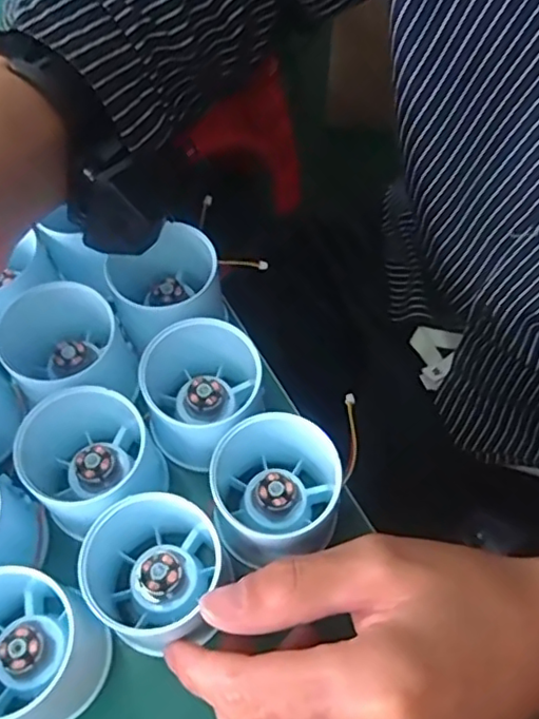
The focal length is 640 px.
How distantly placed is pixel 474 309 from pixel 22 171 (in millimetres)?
346

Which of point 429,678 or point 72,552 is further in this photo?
point 72,552

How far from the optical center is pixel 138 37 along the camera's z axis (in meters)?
0.293

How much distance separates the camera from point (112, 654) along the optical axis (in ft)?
0.844

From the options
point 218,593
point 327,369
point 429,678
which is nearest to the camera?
point 429,678

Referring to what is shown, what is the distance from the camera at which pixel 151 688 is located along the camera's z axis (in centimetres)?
25.4

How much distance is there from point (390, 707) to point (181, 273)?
228mm

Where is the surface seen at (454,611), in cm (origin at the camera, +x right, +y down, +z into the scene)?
(6.1, 8.3, 20.6)

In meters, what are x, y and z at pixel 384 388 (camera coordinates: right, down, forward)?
(0.091, 0.023, 0.502)

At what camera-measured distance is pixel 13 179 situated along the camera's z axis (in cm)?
24.1

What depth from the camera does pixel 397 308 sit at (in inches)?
20.36

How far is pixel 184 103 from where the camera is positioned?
1.111ft

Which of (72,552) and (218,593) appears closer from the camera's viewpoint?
(218,593)

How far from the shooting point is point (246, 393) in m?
0.303

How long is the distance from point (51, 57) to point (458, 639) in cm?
25.8

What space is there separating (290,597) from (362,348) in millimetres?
333

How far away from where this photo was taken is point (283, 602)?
208mm

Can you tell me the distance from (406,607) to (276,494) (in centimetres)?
7.5

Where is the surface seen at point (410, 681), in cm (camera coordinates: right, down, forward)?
(4.1, 9.4, 18.1)

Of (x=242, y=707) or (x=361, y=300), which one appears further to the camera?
(x=361, y=300)

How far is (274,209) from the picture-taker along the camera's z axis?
3.606 feet

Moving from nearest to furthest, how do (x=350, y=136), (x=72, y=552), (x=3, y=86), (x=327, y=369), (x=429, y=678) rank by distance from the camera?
(x=429, y=678) < (x=3, y=86) < (x=72, y=552) < (x=327, y=369) < (x=350, y=136)

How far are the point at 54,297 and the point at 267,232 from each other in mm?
832
